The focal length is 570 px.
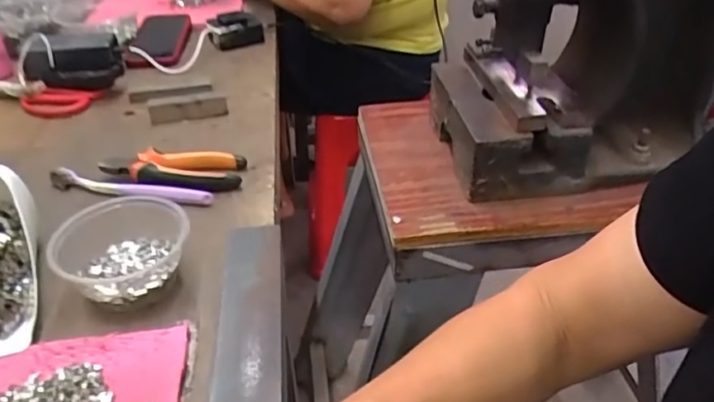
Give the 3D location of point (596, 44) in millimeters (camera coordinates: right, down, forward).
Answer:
(269, -176, 641)

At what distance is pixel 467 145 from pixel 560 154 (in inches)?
3.91

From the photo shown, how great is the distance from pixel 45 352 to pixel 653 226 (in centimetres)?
41.9

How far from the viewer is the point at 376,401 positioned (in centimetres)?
32.7

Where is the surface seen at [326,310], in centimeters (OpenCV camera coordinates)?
(-5.8, 20.4, 106.9)

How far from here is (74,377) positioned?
0.40m

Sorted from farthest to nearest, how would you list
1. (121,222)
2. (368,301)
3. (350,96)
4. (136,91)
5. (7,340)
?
(350,96), (368,301), (136,91), (121,222), (7,340)

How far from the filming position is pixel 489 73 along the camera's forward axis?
2.283ft

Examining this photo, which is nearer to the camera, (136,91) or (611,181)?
(611,181)

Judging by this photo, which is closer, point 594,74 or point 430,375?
point 430,375

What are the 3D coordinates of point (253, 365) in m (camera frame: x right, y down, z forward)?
(-0.075, 0.120, 0.418)

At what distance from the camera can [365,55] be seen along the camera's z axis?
134.3 cm

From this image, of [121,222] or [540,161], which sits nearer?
[121,222]

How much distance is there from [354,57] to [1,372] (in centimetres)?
106.6

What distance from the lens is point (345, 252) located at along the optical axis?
0.98 metres

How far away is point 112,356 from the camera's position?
41.9cm

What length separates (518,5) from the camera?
58.4cm

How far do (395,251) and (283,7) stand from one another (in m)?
0.64

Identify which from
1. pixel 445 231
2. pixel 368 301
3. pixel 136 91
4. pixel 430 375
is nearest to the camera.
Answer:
pixel 430 375

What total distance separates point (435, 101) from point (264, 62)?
11.21 inches

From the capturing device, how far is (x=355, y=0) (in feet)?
3.41

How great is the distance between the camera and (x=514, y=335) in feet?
1.23

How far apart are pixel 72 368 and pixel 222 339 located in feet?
0.34
